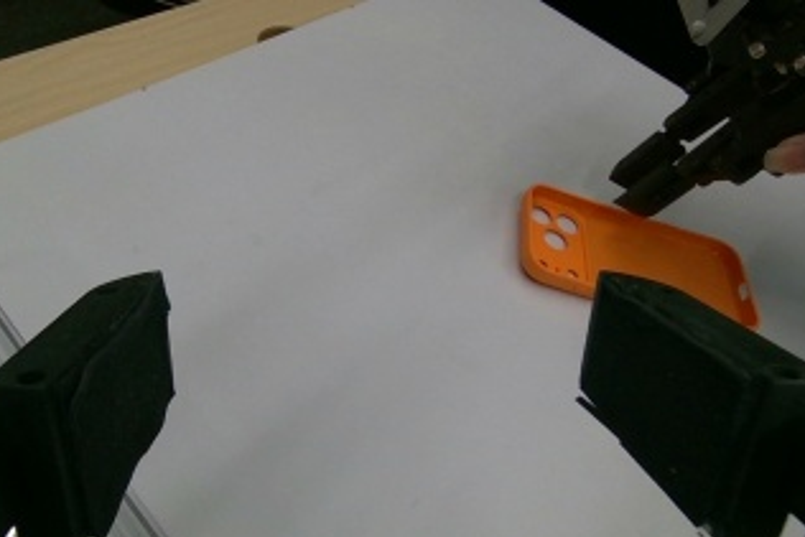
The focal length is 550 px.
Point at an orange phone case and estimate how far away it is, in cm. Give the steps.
Pixel: (584, 237)
Opposite edges: (520, 226), (752, 302)
Apparent size = √((752 − 520)² + (302 − 226)²) = 244 px
Physical size ≈ 15.8 cm
Distance = focal length × physical size ÷ apparent size = 550 × 15.8 ÷ 244 = 35.6 cm
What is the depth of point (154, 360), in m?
0.091
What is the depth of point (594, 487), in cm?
26.5
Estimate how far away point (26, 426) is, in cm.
6.6
